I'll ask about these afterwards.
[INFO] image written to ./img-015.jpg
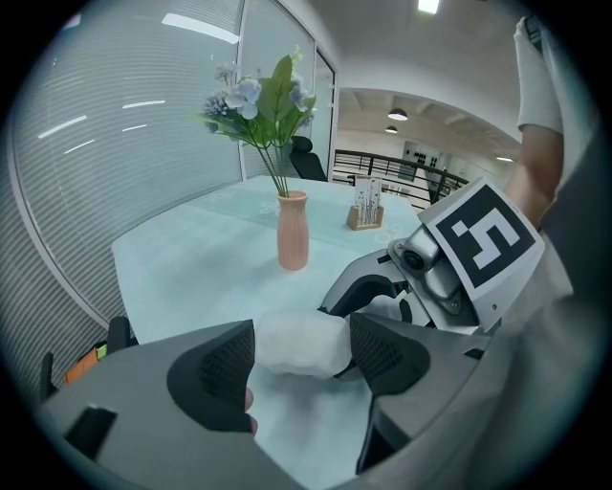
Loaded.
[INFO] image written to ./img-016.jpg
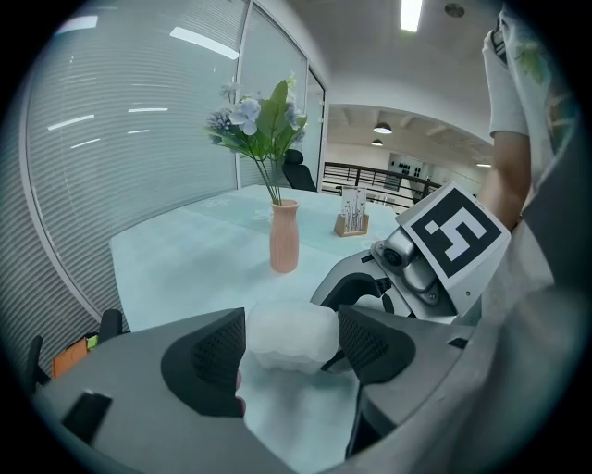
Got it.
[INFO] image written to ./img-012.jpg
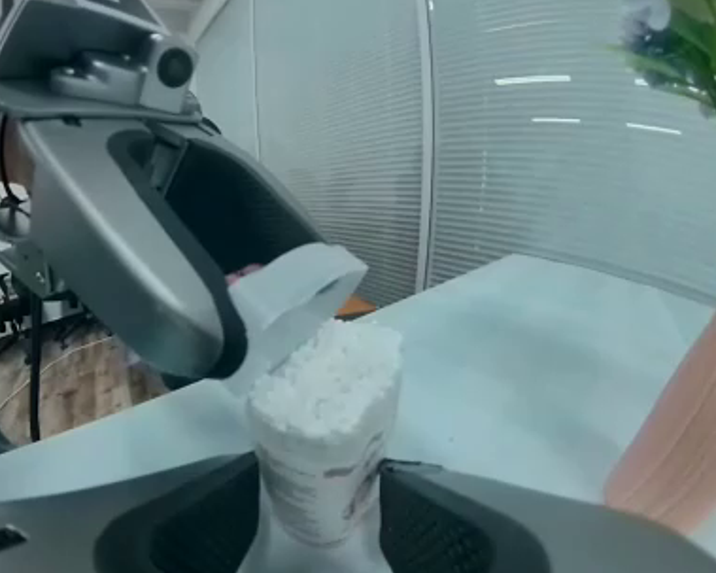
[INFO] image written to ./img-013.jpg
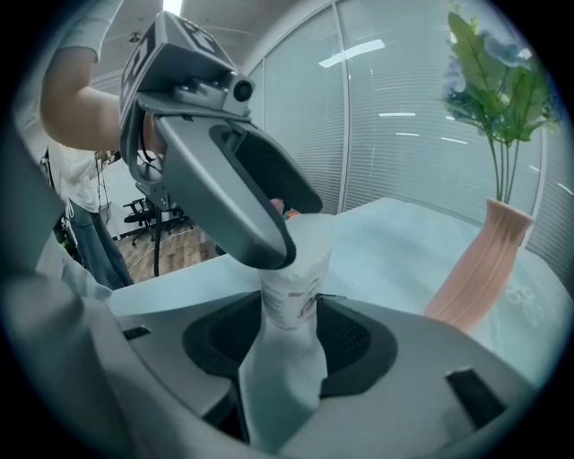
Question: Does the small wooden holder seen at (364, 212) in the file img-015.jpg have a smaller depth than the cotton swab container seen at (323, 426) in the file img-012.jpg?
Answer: no

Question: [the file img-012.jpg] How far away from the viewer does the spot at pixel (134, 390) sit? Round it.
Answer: 1.41 metres

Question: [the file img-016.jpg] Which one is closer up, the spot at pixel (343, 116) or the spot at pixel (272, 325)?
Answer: the spot at pixel (272, 325)

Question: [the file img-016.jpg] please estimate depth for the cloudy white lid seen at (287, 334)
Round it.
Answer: 0.10 metres

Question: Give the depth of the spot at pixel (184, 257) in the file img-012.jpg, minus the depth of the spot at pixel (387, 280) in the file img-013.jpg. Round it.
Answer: -0.09 metres

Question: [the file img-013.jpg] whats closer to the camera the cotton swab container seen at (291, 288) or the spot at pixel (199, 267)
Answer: the cotton swab container seen at (291, 288)

